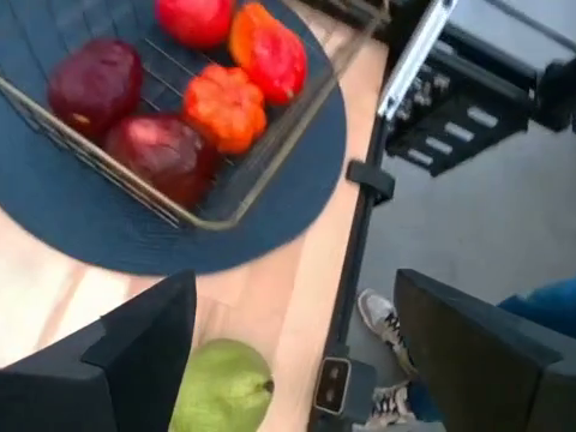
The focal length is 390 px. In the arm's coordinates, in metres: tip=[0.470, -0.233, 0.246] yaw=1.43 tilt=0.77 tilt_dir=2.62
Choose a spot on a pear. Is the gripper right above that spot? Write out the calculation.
Pear: at (220, 387)
Going straight down, the gripper lands at: (173, 335)
Gap right in the image ≈ 0.022 m
Gap up in the image ≈ -0.036 m
Image right, in the arm's axes = (cos(yaw), sin(yaw)) = (cos(1.43), sin(1.43)) = (0.140, 0.990)
Image up, in the arm's axes = (-sin(yaw), cos(yaw)) = (-0.990, 0.140)
Move = gap right × image right + gap up × image up = 0.022 × (0.140, 0.990) + (-0.036) × (-0.990, 0.140) = (0.039, 0.017) m
Goal = tip + move = (0.470, -0.233) + (0.039, 0.017) = (0.509, -0.216) m
Distance to move = √(0.039² + 0.017²) = 0.043 m
Lined up (within 0.02 m)? 0.043 ≥ 0.02, so no
